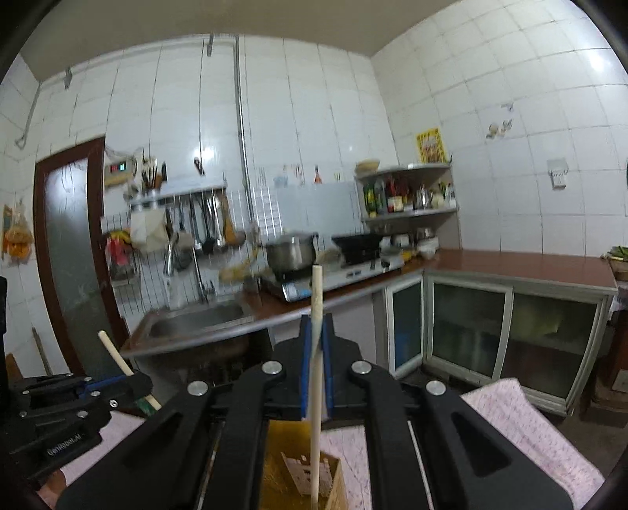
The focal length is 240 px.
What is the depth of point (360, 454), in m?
0.266
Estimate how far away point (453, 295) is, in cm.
114.3
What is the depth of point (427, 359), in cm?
132.9
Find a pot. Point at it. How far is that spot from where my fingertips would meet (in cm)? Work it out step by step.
Where the fingertips would meet: at (316, 324), depth ≈ 12.9 cm
Pot: at (291, 252), depth ≈ 112.9 cm
Forward = object depth − fingertip depth = 112.9 − 12.9 = 100.0 cm
Right of the fingertips ≈ -11.1 cm
Down from the fingertips ≈ -6.1 cm
Total distance = √(forward² + right² + down²) = √(100.0² + (-11.1)² + (-6.1)²) = 100.8 cm
